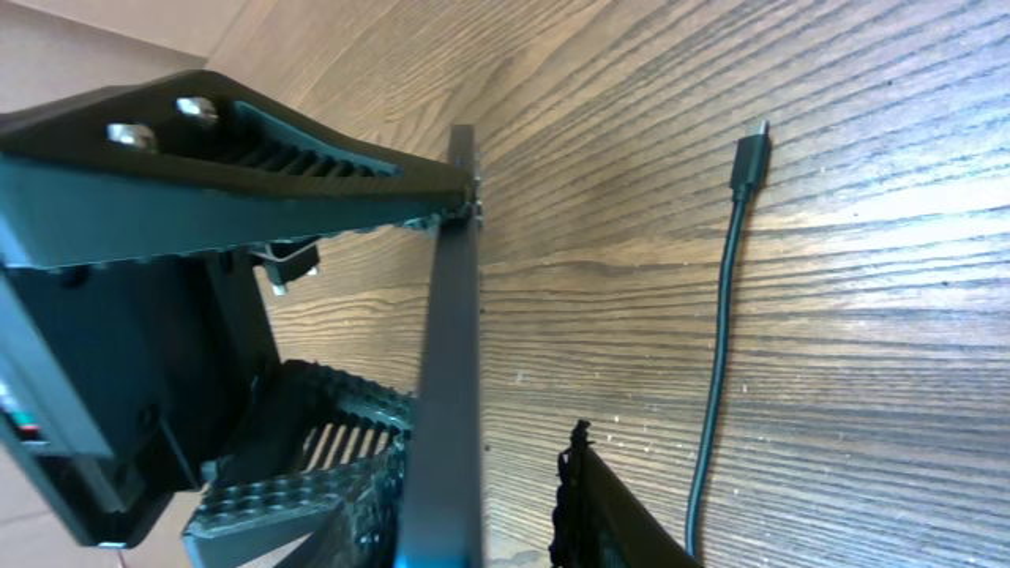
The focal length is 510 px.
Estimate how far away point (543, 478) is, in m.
0.283
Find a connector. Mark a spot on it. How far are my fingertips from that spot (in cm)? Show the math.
Where the fingertips would meet: pixel (499, 469), depth ≈ 9.5 cm
Connector: pixel (755, 142), depth ≈ 19.4 cm
Forward = object depth − fingertip depth = 19.4 − 9.5 = 9.9 cm
Right of the fingertips ≈ 9.7 cm
Down from the fingertips ≈ -8.8 cm
Distance = √(forward² + right² + down²) = √(9.9² + 9.7² + (-8.8)²) = 16.4 cm
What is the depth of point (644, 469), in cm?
23.8
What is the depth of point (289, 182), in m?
0.095
